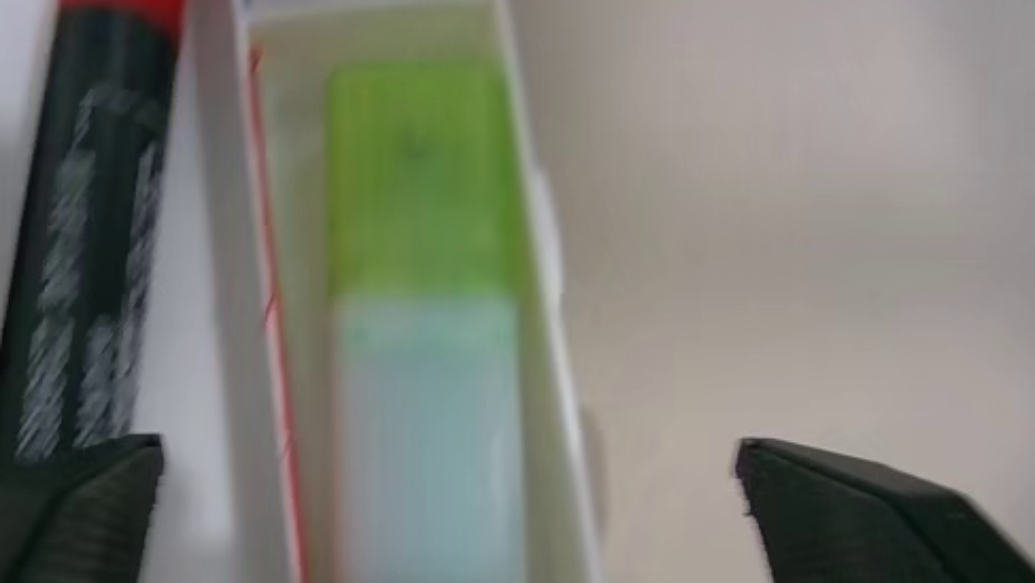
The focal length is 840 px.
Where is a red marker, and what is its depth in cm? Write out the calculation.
Pixel: (64, 394)
Edge pixels: (30, 177), (158, 197)
Apparent size = √((158 - 30)² + (197 - 177)²) = 130 px
Real size ≈ 1.7 cm
Depth = focal length × real size / apparent size = 840 × 1.7 / 130 = 11.0 cm
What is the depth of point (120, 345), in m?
0.110
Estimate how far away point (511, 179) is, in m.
0.124
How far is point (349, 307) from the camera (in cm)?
11.8
